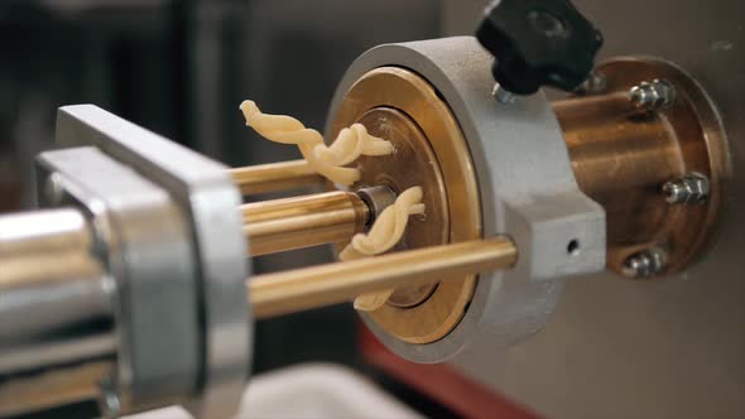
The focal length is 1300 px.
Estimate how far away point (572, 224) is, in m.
0.402
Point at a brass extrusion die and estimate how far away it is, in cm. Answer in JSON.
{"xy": [441, 186], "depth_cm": 42.6}
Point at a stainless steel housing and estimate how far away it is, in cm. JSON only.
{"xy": [506, 198], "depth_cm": 40.6}
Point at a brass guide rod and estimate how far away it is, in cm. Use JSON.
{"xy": [375, 275], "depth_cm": 37.6}
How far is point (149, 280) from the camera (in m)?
0.351
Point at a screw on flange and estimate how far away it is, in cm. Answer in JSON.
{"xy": [687, 189], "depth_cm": 48.0}
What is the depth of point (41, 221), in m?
0.362
